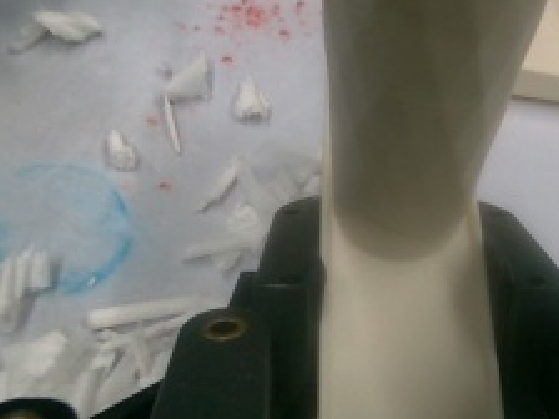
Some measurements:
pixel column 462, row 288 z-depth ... 85 millimetres.
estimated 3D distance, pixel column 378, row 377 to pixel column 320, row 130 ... 147 millimetres.
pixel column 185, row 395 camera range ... 62 millimetres.
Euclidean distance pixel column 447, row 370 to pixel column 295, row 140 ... 142 millimetres.
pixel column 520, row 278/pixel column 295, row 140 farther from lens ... Pixel column 295, row 140.
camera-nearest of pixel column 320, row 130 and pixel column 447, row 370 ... Pixel column 447, row 370.
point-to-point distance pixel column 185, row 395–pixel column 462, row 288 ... 47 millimetres.
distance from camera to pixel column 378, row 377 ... 77 millimetres.
